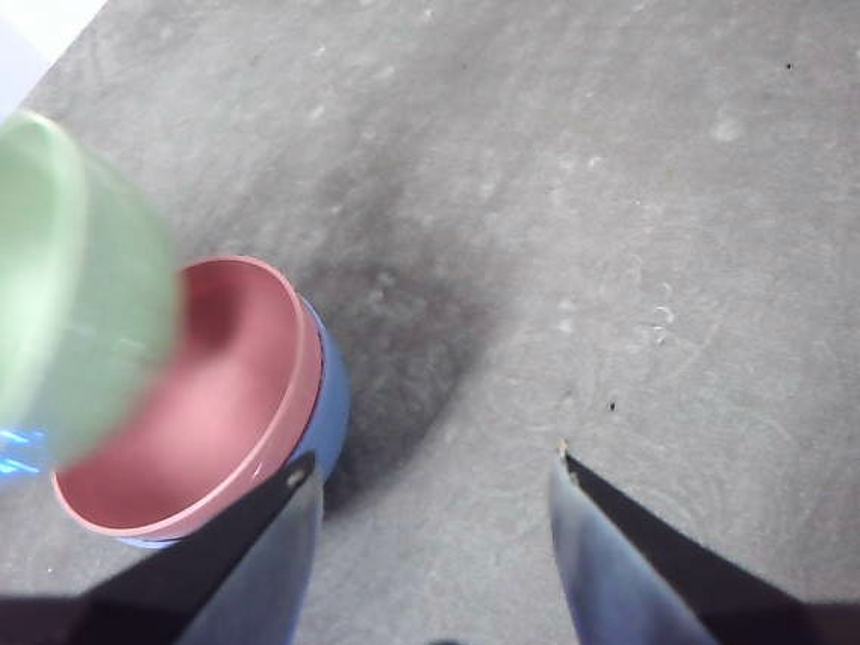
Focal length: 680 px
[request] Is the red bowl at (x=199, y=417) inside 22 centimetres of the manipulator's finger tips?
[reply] no
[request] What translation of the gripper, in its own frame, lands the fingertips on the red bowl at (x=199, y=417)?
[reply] left: 13.3 centimetres / down: 11.0 centimetres / forward: 22.9 centimetres
